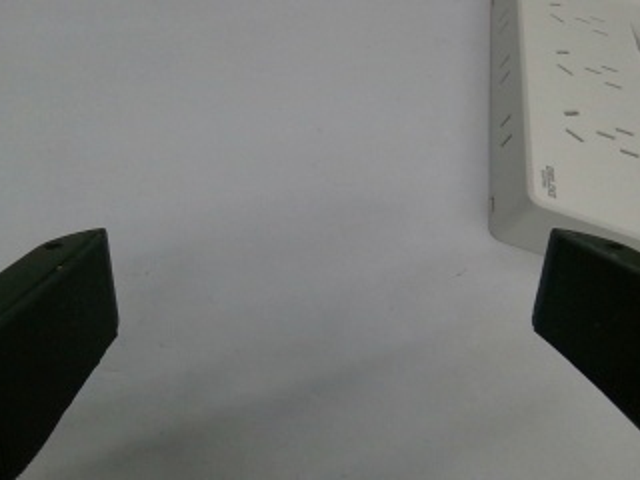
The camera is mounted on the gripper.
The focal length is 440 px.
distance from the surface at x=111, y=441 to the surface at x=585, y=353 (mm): 110
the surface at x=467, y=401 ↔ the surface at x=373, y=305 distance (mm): 40
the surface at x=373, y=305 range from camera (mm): 145
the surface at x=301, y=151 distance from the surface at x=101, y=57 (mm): 93
